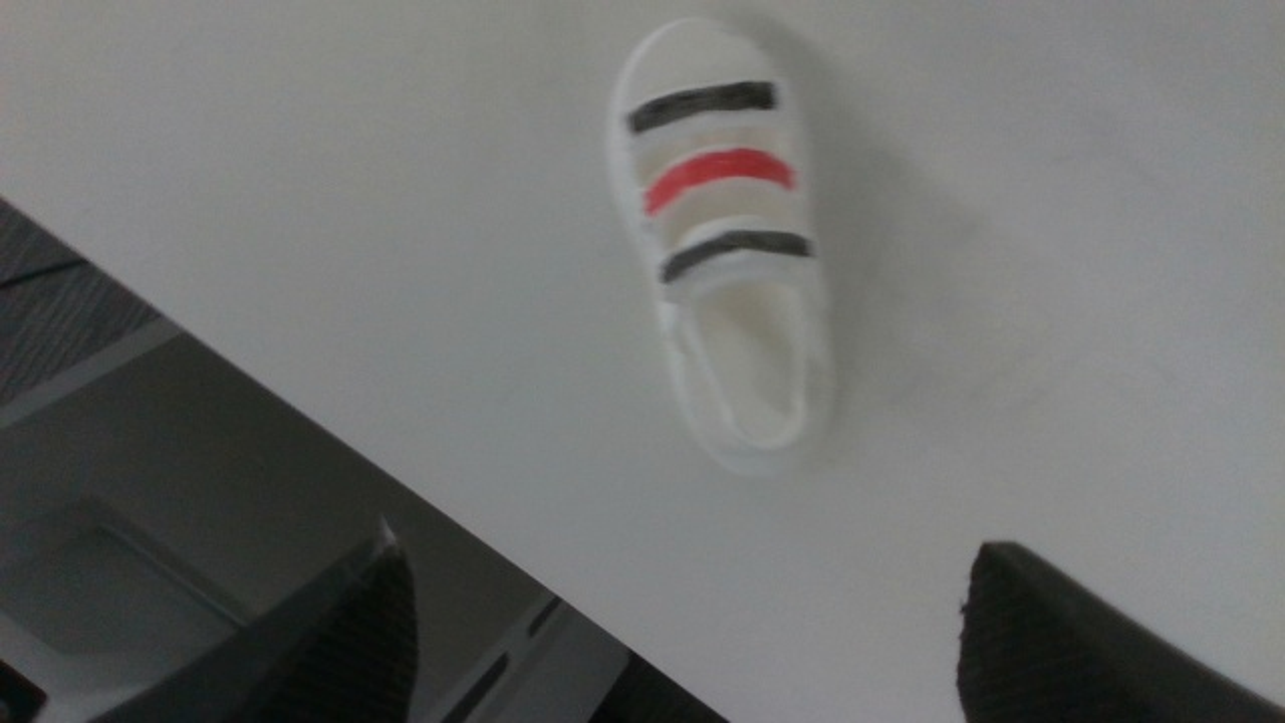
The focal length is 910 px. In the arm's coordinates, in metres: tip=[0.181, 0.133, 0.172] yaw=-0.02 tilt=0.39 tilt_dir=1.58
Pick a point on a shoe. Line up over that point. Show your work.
Shoe: at (727, 242)
Going straight down, the gripper lands at: (667, 487)
Error right in the picture ≈ 0.015 m
Error up in the picture ≈ 0.069 m
Picture right, in the arm's axes = (cos(yaw), sin(yaw)) = (cos(-0.02), sin(-0.02)) = (1.000, -0.020)
Picture up, in the arm's axes = (-sin(yaw), cos(yaw)) = (0.020, 1.000)
Move = error right * picture right + error up * picture up = 0.015 * (1.000, -0.020) + 0.069 * (0.020, 1.000) = (0.016, 0.069) m
New position = tip + move = (0.181, 0.133) + (0.016, 0.069) = (0.197, 0.202) m
Distance to move = sqrt(0.016^2 + 0.069^2) = 0.071 m
Lined up before the move (within 0.02 m)? 0.071 >= 0.02, so no
